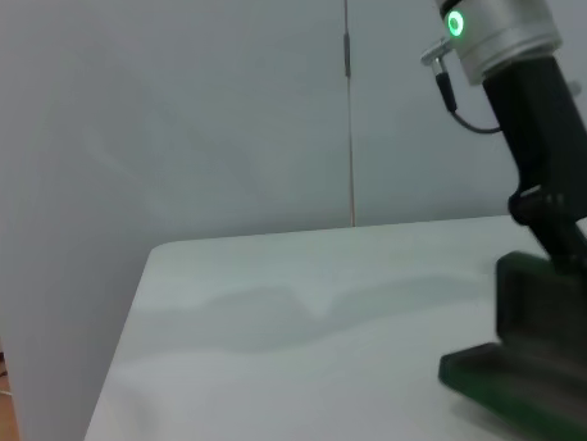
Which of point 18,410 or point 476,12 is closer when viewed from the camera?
point 476,12

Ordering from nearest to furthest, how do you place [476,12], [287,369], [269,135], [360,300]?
[476,12] < [287,369] < [360,300] < [269,135]

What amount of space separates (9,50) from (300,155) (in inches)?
11.12

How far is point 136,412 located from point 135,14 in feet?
1.23

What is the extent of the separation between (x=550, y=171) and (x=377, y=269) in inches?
11.42

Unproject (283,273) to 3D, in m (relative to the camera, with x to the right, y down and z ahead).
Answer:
(-0.009, 0.047, 0.690)

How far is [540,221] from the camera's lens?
16.69 inches

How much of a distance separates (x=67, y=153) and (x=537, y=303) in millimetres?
467

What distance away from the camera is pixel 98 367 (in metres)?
0.83

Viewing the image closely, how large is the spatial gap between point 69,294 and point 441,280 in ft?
1.24

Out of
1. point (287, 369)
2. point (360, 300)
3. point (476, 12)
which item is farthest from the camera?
point (360, 300)

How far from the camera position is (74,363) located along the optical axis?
82.1cm

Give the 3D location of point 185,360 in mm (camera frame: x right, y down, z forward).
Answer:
(-76, 98, 547)

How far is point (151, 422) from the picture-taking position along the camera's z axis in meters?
0.48

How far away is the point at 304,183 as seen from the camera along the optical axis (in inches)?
30.95

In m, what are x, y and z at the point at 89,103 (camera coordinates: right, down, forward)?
(-0.189, -0.109, 0.728)

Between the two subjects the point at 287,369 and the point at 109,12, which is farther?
the point at 109,12

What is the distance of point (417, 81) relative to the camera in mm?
763

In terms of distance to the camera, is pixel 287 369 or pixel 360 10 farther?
pixel 360 10

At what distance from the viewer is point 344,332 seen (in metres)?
0.58

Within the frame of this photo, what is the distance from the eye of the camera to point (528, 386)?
0.45 metres

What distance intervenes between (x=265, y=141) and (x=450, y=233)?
207 millimetres

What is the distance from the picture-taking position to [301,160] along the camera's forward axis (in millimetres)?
777
